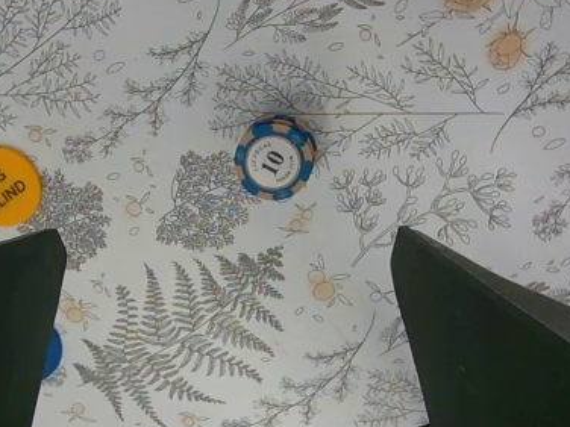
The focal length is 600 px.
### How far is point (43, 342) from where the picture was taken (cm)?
13.4 centimetres.

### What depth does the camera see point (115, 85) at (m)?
0.327 metres.

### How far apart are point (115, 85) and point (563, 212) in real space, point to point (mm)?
260 millimetres.

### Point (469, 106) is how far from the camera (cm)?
32.7 centimetres.

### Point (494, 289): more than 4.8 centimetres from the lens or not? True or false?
True.

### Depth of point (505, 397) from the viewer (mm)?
101 millimetres.

